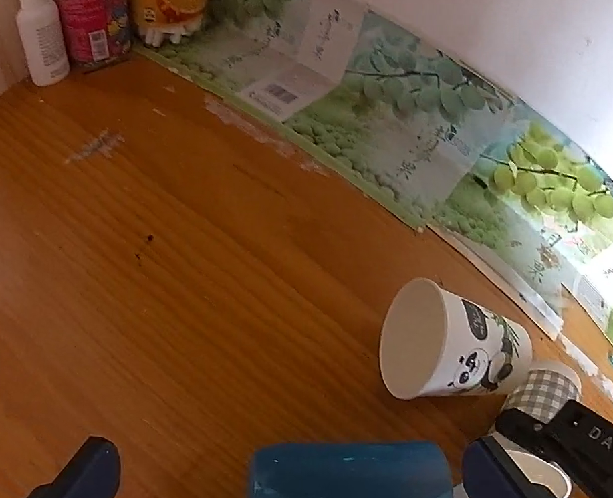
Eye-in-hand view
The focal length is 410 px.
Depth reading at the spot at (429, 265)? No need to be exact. 0.31 m, roughly.
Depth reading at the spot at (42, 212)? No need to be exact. 0.27 m, roughly.
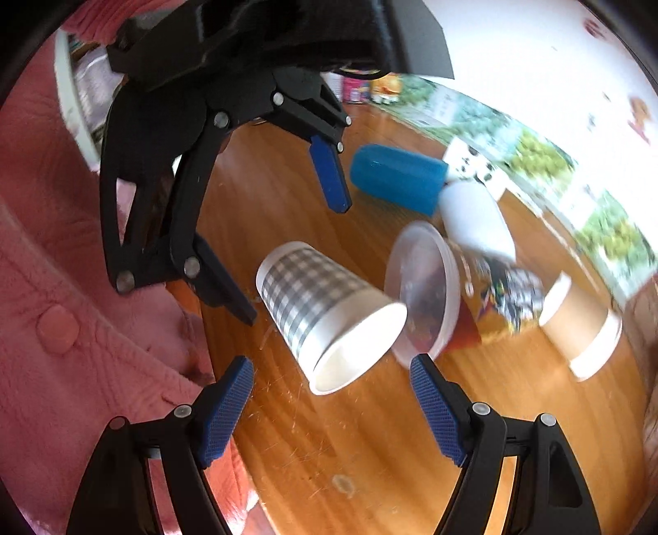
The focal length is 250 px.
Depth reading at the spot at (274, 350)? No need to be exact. 0.18 m, roughly.
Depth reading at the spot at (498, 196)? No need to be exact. 0.26 m, roughly.
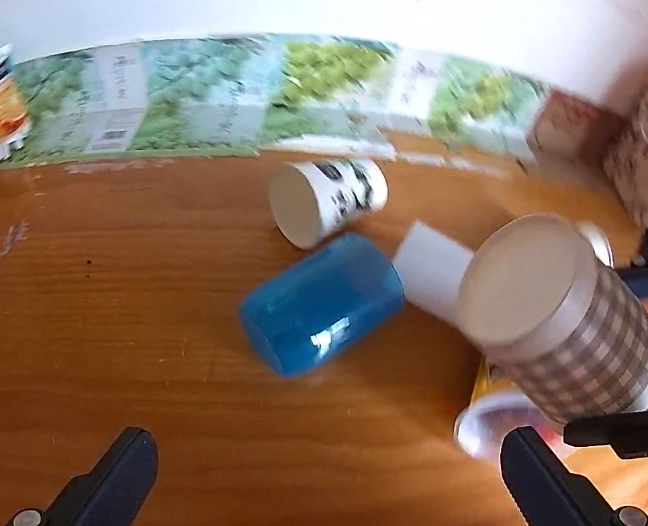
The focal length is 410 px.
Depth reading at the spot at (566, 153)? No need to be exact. 0.55 m, roughly.
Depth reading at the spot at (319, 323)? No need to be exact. 0.26 m, roughly.
